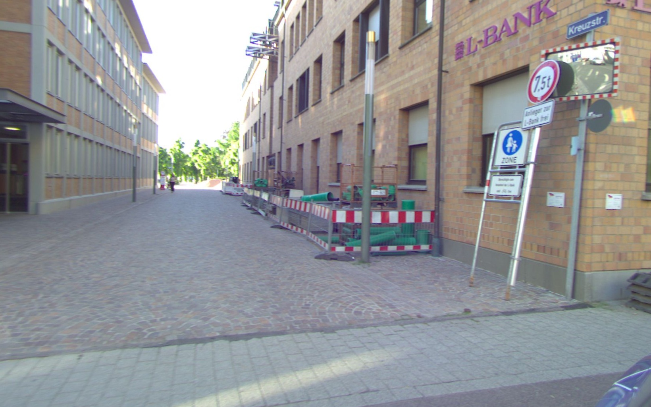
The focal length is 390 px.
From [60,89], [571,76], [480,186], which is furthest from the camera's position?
[60,89]

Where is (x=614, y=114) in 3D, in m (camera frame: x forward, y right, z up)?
(5.73, 4.11, 1.22)

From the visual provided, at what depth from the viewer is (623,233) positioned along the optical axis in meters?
5.86

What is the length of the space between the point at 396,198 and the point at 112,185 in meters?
23.3

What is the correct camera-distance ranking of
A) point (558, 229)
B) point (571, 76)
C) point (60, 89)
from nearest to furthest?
point (571, 76), point (558, 229), point (60, 89)

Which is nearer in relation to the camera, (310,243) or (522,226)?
(522,226)

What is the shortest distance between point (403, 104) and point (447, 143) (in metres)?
2.37

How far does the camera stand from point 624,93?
573cm

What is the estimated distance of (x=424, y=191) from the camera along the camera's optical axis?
9.68 m

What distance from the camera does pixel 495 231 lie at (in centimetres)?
745

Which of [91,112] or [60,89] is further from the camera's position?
[91,112]

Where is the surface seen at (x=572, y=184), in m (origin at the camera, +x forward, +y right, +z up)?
(5.93, 3.62, 0.27)

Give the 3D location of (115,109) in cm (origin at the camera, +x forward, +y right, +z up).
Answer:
(2713, -1485, 641)

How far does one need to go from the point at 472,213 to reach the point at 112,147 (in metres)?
25.3

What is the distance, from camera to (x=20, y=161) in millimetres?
18554

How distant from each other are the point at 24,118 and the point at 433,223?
14924 mm

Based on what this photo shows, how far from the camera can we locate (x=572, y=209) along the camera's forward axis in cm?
595

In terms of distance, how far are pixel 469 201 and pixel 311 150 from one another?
1231 cm

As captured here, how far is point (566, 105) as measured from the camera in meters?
5.98

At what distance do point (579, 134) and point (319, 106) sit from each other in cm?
1360

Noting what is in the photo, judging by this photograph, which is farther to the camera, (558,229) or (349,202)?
(349,202)

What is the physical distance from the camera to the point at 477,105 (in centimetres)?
812

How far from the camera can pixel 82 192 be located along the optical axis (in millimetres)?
19799
